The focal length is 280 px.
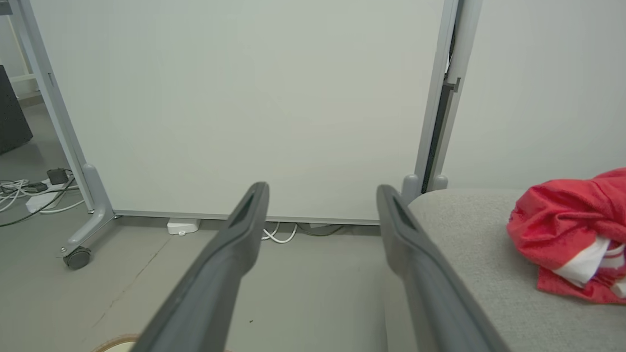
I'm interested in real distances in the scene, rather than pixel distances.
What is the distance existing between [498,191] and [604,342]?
28.6 centimetres

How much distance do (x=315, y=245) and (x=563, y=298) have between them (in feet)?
2.140

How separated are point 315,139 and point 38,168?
1574mm

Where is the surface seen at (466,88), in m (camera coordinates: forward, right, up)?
(0.623, 0.359, 0.206)

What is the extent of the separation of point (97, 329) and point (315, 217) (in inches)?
23.21

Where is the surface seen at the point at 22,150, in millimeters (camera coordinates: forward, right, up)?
(1641, -1766, 153)

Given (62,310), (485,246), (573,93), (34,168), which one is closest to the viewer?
(485,246)

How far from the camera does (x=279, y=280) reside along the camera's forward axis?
2.405 ft

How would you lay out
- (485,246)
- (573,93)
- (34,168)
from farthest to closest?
(34,168) → (573,93) → (485,246)

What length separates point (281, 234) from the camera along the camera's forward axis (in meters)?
0.897

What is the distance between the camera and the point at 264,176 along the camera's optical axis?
2.576 ft

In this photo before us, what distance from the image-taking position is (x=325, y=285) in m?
0.715

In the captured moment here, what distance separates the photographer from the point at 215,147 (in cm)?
75.9

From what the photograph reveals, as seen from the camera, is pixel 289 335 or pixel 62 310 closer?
pixel 289 335

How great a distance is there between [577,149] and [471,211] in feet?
1.720

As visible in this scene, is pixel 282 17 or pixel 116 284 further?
pixel 116 284

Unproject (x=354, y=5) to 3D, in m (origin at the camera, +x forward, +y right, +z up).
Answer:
(0.569, 0.086, 0.360)

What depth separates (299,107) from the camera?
0.684 m

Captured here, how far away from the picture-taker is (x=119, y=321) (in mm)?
631

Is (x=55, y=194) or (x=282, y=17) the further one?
(x=55, y=194)

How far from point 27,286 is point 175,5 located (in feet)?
2.712

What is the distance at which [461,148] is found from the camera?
697 mm

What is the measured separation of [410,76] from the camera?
62.5cm
